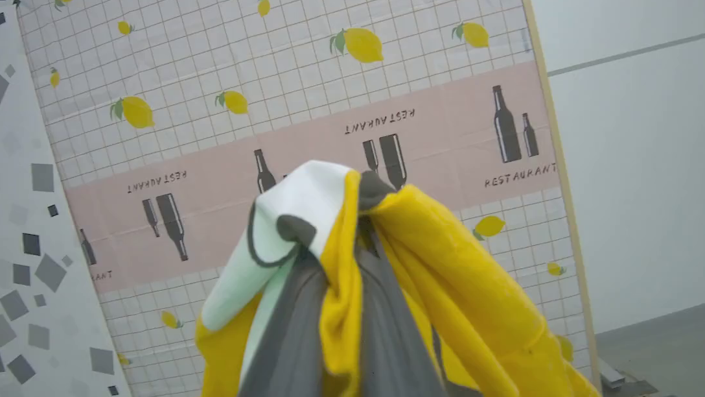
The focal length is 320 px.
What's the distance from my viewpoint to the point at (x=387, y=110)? 782mm
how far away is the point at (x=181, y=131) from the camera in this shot 779mm
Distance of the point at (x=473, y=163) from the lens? 789mm
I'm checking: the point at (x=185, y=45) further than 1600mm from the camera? nope
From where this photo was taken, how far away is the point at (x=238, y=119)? 777mm
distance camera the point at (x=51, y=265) 837mm
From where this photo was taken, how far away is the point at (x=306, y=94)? 773mm
